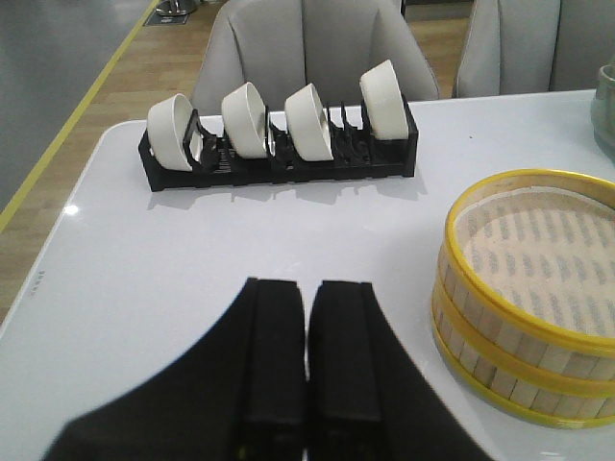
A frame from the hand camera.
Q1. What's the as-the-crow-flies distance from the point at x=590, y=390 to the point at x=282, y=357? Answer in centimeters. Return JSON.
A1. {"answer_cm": 38.8}

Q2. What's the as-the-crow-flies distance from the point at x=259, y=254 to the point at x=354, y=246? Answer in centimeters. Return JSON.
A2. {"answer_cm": 12.2}

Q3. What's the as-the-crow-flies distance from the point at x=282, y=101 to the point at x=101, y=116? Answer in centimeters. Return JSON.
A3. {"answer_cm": 190.9}

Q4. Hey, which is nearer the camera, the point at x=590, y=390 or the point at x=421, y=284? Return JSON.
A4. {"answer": "point at x=590, y=390"}

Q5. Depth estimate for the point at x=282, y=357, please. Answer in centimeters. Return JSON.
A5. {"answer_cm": 8.7}

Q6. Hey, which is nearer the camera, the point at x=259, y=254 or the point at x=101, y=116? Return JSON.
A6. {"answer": "point at x=259, y=254"}

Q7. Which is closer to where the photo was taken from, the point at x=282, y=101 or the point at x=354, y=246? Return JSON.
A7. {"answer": "point at x=354, y=246"}

